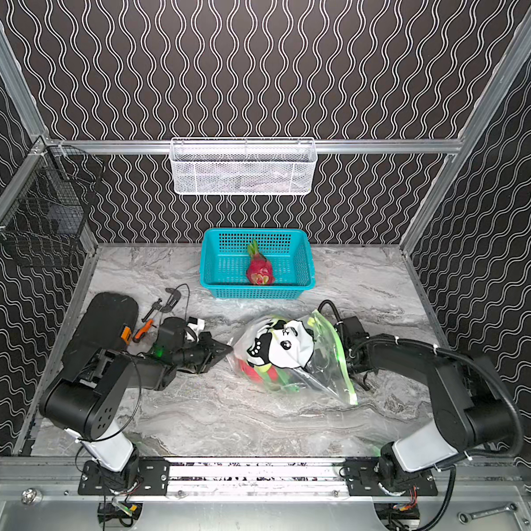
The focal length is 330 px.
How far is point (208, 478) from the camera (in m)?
0.773
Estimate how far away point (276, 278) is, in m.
1.151
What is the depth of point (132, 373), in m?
0.530
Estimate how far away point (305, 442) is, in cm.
81.4
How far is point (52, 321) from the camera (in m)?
1.034
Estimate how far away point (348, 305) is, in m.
1.074
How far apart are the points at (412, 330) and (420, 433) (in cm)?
50.1
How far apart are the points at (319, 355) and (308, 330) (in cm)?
7.2
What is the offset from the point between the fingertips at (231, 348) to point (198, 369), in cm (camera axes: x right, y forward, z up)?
-8.6, -4.8, -4.3
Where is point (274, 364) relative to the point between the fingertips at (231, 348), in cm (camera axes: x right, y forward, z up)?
10.1, -11.9, -1.3
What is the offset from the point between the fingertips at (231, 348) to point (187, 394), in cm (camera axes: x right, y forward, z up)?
-11.9, -2.1, -11.8
